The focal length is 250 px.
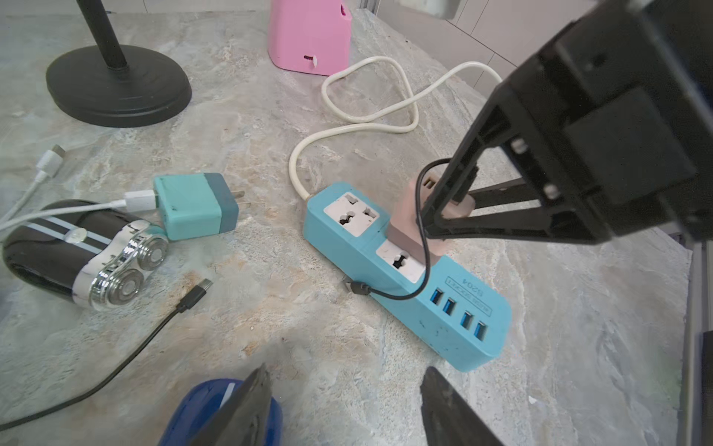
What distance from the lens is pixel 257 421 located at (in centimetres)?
7.6

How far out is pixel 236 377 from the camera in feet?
0.52

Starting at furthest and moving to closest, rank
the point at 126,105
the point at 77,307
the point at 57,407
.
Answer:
1. the point at 126,105
2. the point at 77,307
3. the point at 57,407

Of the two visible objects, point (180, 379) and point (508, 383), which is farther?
point (508, 383)

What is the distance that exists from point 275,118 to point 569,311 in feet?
1.24

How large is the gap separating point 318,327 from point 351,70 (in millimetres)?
368

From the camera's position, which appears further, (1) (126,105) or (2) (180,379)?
(1) (126,105)

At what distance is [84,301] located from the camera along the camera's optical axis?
5.46 inches

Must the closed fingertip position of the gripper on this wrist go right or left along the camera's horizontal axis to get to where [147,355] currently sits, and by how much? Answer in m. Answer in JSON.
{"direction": "left", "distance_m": 0.121}

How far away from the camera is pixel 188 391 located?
14.8 centimetres

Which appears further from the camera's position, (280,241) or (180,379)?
(280,241)

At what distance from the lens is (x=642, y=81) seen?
7.6cm

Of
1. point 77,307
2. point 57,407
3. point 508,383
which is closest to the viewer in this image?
point 57,407

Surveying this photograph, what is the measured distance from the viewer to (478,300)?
18.0cm

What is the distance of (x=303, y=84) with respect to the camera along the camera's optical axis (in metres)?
0.35

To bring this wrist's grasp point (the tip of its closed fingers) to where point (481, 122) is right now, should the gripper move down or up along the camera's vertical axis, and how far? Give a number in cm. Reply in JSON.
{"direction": "up", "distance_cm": 9.8}

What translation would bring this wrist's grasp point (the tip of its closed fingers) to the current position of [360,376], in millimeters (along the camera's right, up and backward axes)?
(10, -42, -79)

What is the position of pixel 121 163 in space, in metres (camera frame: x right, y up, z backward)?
(-0.197, 0.058, -0.219)

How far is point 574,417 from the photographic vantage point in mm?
197

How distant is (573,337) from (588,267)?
0.357ft

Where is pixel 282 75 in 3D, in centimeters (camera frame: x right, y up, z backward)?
(-9.0, 20.9, -35.1)

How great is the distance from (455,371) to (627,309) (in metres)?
0.24

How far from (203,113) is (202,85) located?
5.3cm

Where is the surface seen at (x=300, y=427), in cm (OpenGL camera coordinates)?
(-2.7, -11.0, -15.1)

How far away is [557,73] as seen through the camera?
8.9 centimetres

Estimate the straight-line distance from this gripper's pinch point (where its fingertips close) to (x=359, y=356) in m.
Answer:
0.09

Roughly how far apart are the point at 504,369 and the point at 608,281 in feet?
0.67
